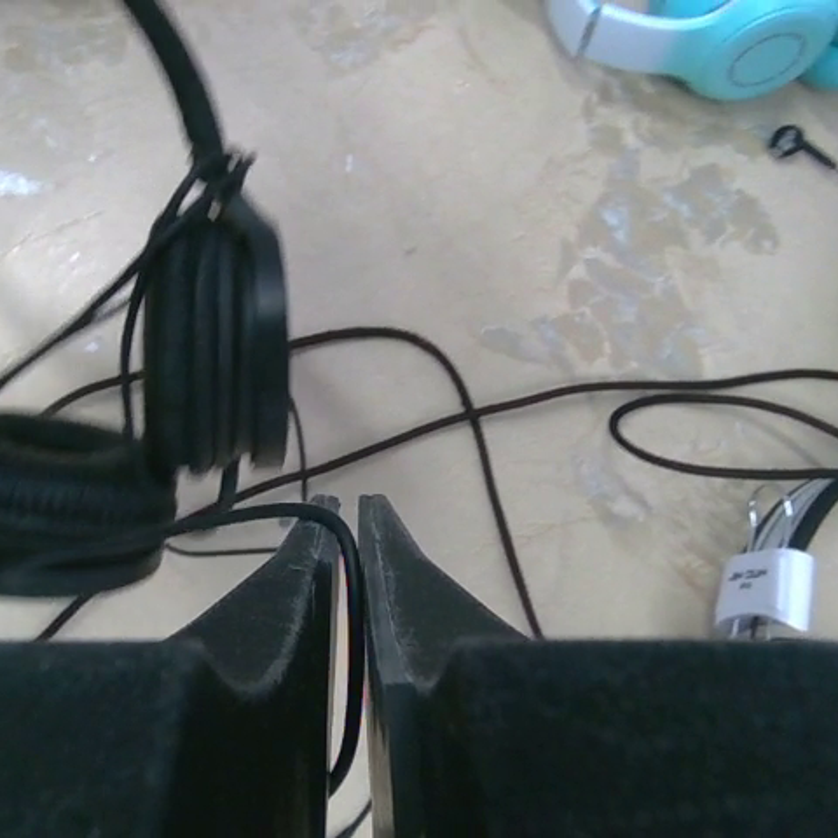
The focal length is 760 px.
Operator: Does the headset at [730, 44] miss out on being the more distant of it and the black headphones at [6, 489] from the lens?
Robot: no
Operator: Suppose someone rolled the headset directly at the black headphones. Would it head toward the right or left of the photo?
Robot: left
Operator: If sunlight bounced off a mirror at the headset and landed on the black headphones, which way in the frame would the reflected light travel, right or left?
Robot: left
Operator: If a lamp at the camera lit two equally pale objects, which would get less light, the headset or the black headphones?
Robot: the headset
